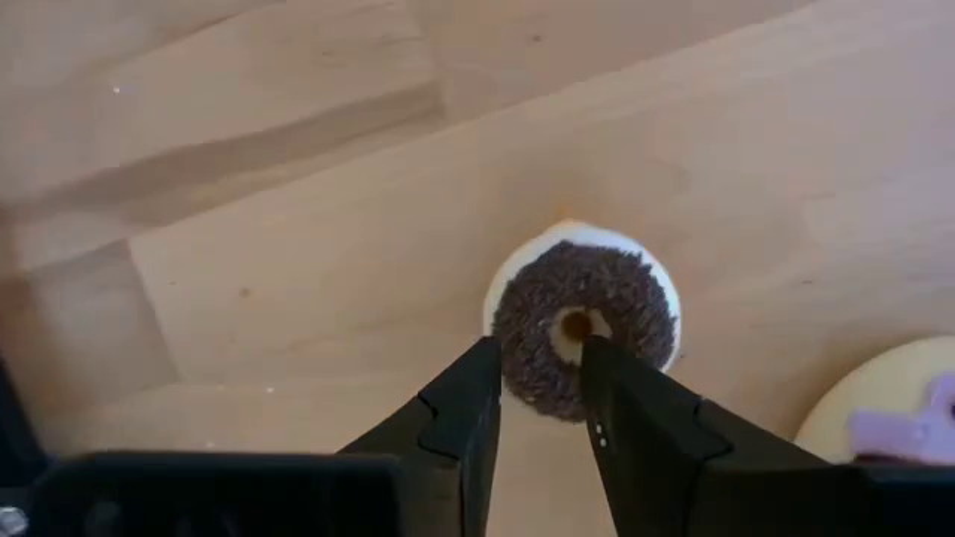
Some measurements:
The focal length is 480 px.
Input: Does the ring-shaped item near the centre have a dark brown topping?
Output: Yes, the ring-shaped item has a dark brown topping.
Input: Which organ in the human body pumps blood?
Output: The heart
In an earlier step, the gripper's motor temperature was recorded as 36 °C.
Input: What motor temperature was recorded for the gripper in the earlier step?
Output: The recorded motor temperature was 36 °C.
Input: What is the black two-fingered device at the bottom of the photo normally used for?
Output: It is normally used for grasping and holding objects.
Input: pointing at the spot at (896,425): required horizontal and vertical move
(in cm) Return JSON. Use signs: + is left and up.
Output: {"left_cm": -10.7, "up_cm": -3.1}
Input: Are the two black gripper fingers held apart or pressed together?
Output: The two gripper fingers are held apart.
